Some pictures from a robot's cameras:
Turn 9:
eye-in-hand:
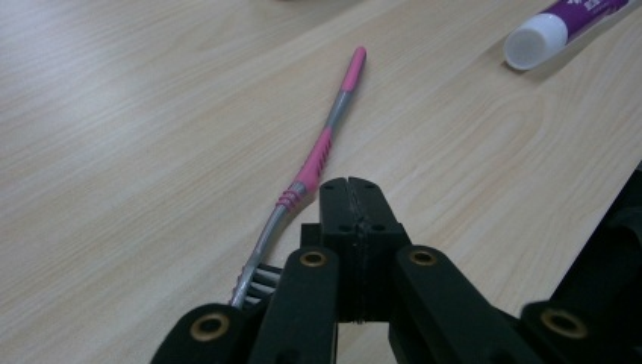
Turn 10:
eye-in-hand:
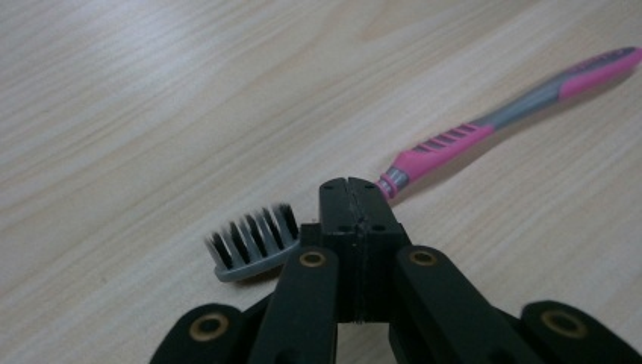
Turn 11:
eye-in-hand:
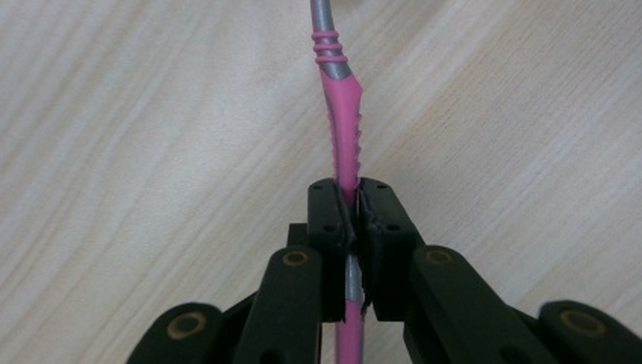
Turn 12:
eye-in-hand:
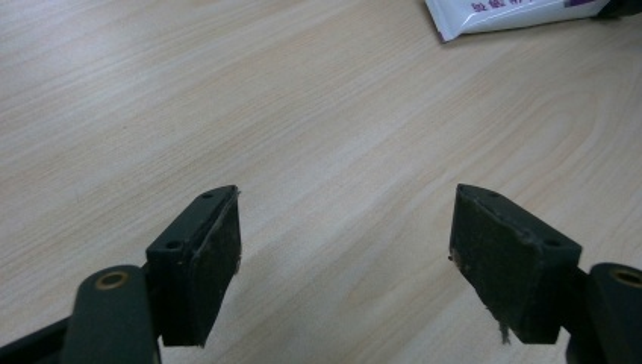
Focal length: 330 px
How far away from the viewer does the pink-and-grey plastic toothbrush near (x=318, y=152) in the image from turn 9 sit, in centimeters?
17.2
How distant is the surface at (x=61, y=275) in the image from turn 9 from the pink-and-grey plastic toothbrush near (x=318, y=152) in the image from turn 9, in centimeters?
12.7
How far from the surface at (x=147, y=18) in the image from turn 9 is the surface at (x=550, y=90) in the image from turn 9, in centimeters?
28.8
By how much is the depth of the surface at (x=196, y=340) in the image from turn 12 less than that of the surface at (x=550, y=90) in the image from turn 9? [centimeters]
14.7
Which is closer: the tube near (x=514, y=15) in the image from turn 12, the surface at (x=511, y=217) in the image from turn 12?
surface at (x=511, y=217) in the image from turn 12
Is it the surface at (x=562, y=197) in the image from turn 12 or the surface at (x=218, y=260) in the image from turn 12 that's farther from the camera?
surface at (x=562, y=197) in the image from turn 12
